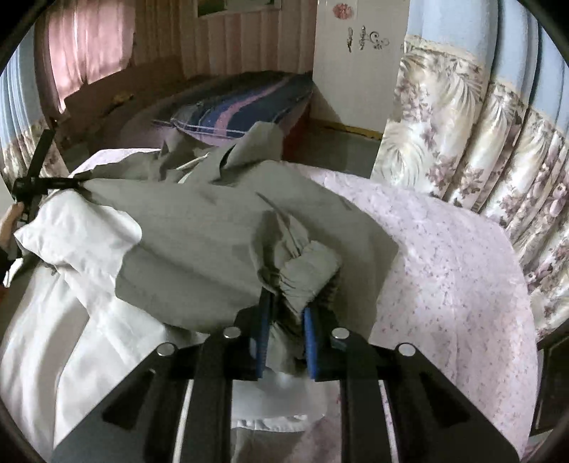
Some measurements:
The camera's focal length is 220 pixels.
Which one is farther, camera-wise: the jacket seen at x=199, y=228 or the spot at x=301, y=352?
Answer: the jacket seen at x=199, y=228
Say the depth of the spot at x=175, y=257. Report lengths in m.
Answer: 0.145 meters
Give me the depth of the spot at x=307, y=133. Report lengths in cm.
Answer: 205.9 centimeters
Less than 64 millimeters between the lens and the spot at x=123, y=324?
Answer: no
